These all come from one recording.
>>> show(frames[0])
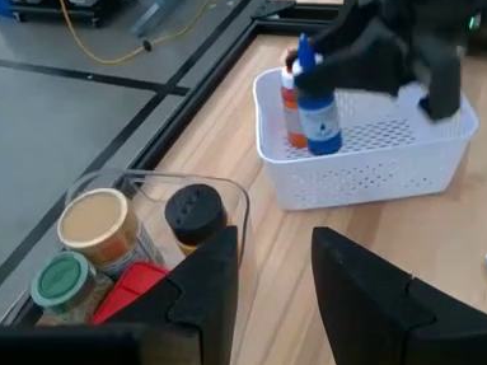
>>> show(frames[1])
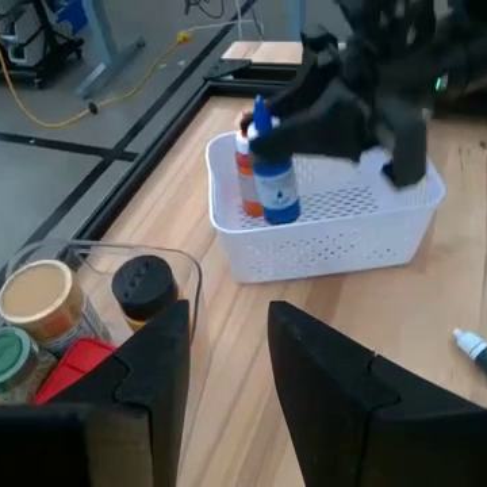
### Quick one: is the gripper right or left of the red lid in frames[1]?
right

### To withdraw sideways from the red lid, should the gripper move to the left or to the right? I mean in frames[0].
right

